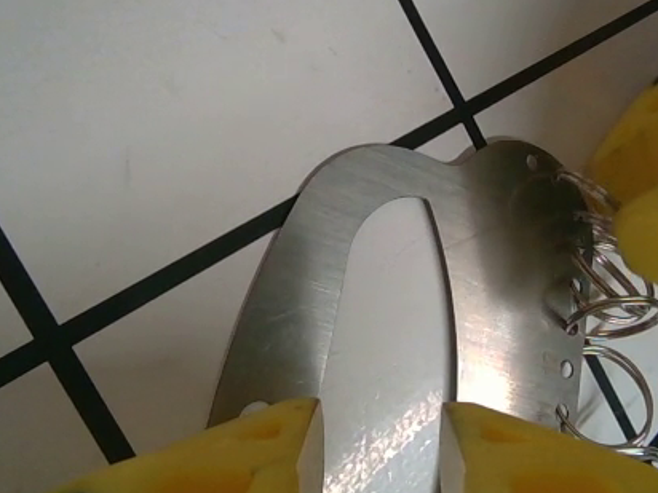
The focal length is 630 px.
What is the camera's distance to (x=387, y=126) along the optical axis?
0.453 feet

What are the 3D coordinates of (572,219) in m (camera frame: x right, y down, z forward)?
(0.062, -0.007, 0.157)

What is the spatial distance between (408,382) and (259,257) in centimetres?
4.0

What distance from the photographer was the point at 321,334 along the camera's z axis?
12.5 centimetres

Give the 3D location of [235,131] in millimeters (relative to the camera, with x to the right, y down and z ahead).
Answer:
(-18, -22, 123)

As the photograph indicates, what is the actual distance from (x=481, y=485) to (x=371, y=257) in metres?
0.07

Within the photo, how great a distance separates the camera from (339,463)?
0.12 metres

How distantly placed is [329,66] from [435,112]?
2.8cm

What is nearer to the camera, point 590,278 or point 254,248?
point 254,248

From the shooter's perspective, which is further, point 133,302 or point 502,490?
point 133,302

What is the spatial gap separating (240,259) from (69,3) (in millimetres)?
55

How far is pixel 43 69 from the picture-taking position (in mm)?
109

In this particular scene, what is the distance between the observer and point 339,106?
133 millimetres

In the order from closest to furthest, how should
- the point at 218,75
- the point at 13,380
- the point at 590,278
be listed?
the point at 13,380
the point at 218,75
the point at 590,278

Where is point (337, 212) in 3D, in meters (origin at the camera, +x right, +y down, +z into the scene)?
(0.002, -0.007, 0.129)

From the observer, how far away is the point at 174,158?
117mm

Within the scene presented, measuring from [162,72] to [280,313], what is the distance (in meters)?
0.05

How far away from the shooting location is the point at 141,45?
11.7 centimetres

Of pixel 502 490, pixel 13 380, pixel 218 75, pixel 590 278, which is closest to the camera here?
pixel 502 490

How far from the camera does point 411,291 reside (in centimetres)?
13.4

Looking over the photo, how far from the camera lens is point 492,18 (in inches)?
6.17

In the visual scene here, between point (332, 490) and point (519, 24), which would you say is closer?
point (332, 490)

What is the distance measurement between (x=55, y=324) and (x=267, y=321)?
36 millimetres
